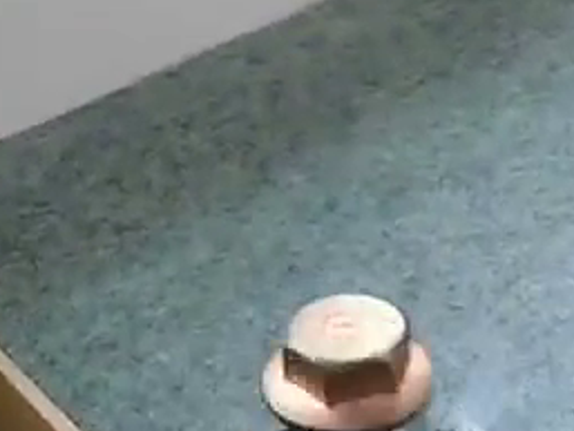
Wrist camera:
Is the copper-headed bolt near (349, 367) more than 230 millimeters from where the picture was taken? no
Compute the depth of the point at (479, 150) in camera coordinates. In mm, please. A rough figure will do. The z-distance from the camera to the point at (479, 150) is 472 millimeters.
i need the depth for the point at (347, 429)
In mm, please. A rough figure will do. The depth at the point at (347, 429) is 109 millimeters.
